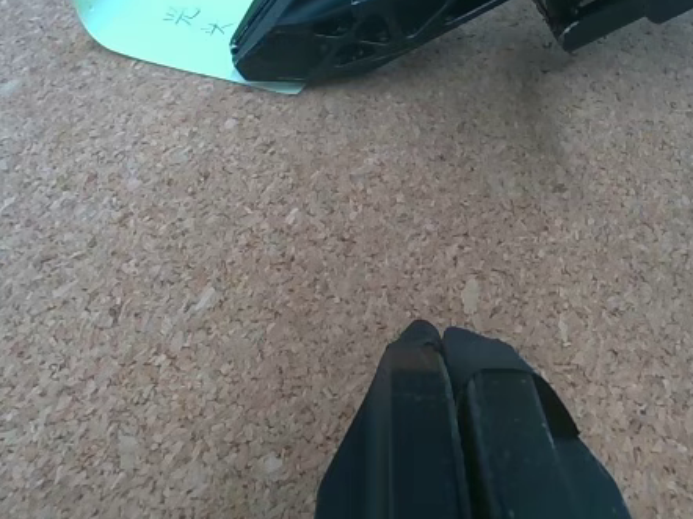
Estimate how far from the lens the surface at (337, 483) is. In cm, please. Roughly 7.0 centimeters.
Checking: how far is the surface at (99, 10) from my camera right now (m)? It's roughly 0.183 meters from the lens.
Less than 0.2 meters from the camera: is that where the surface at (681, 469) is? yep
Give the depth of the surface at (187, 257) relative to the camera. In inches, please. 4.8 inches or so.
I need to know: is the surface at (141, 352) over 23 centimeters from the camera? nope
